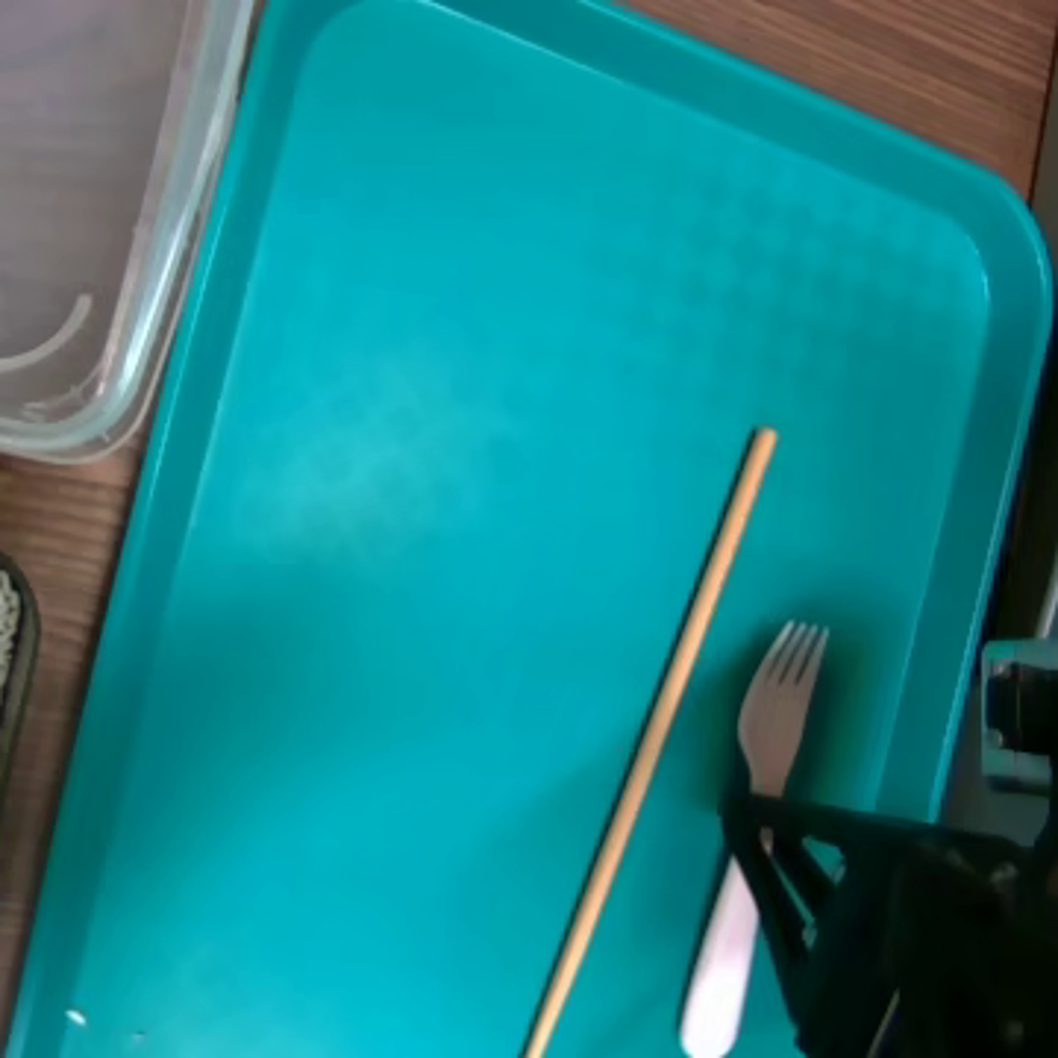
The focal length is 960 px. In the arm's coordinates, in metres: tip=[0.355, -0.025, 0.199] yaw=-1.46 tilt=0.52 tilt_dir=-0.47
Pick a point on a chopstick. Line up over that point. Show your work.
Chopstick: at (759, 454)
Going straight down, the gripper lands at: (234, 622)
Gap right in the picture ~ 0.181 m
Gap up in the picture ~ 0.055 m
Picture right, in the arm's axes = (cos(yaw), sin(yaw)) = (cos(-1.46), sin(-1.46)) = (0.111, -0.994)
Picture up, in the arm's axes = (-sin(yaw), cos(yaw)) = (0.994, 0.111)
Move = gap right * picture right + gap up * picture up = 0.181 * (0.111, -0.994) + 0.055 * (0.994, 0.111) = (0.075, -0.174) m
Goal = tip + move = (0.355, -0.025) + (0.075, -0.174) = (0.430, -0.199) m
Length of the move = sqrt(0.075**2 + (-0.174)**2) = 0.189 m
Lined up before moving (within 0.02 m)? 0.189 >= 0.02, so no
